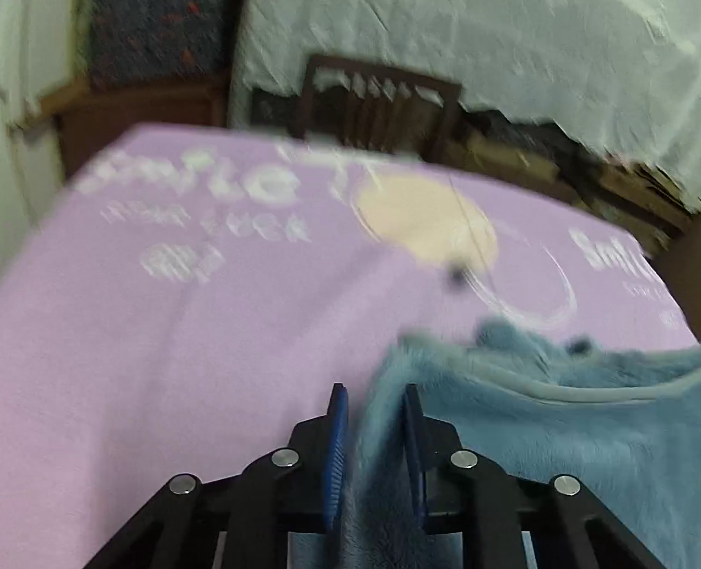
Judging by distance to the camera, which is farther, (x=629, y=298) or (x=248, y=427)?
(x=629, y=298)

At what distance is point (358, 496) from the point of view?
0.10 meters

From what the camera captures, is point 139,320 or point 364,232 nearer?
point 139,320

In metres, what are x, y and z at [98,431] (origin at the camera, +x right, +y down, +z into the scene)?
(-0.132, 0.071, 0.126)

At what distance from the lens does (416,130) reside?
28.15 inches

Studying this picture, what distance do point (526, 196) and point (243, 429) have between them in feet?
1.47

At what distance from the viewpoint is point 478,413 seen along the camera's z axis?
130 mm

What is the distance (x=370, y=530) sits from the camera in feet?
0.32

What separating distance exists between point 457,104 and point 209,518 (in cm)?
76.5

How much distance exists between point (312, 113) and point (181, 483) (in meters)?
0.63

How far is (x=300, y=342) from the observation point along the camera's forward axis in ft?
0.64

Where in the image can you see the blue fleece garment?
(594, 446)

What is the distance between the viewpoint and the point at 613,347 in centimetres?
25.7

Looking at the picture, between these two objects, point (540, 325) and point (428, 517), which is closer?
point (428, 517)

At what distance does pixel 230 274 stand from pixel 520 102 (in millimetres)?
934

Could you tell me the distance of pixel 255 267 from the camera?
9.03 inches

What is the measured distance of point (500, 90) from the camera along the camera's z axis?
2.452 feet

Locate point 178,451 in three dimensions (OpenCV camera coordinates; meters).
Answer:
(-0.085, 0.078, 0.133)
